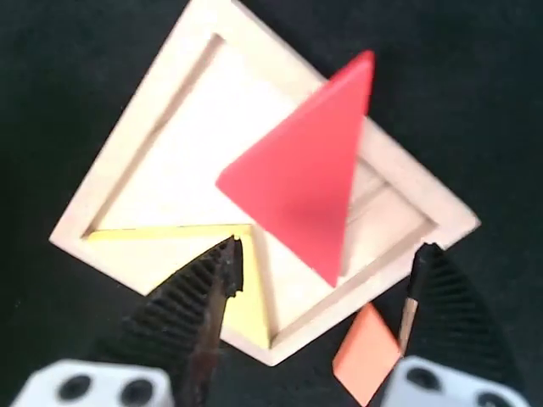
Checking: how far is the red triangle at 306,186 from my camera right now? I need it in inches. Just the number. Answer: 5.4
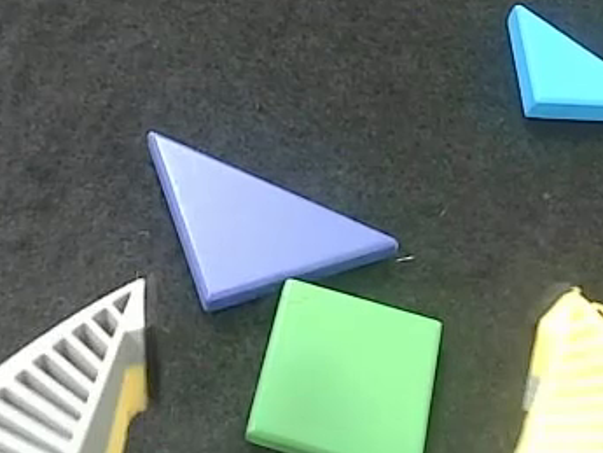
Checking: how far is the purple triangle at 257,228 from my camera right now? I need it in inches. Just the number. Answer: 7.2
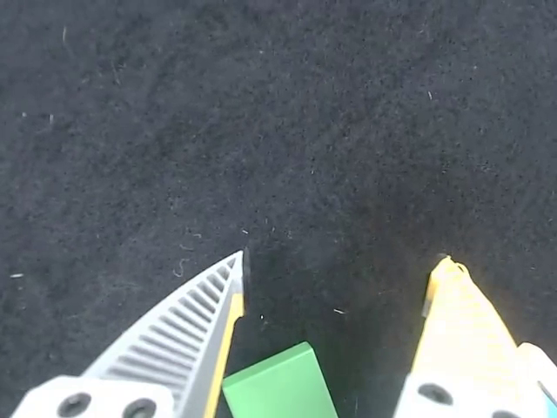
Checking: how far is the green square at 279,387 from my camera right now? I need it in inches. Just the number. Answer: 5.5
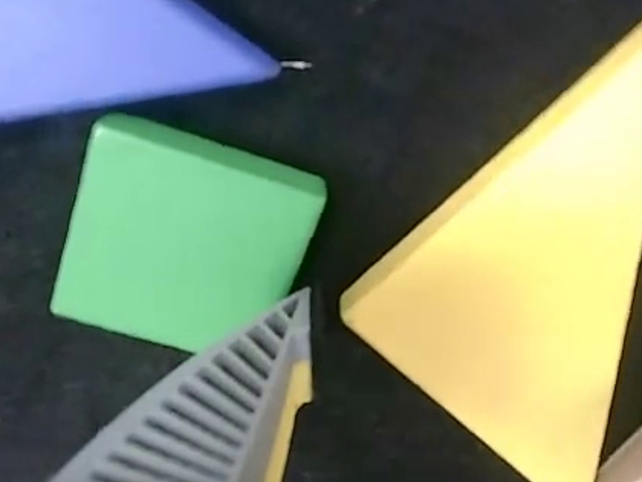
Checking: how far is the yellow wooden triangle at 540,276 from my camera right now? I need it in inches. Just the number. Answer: 4.7
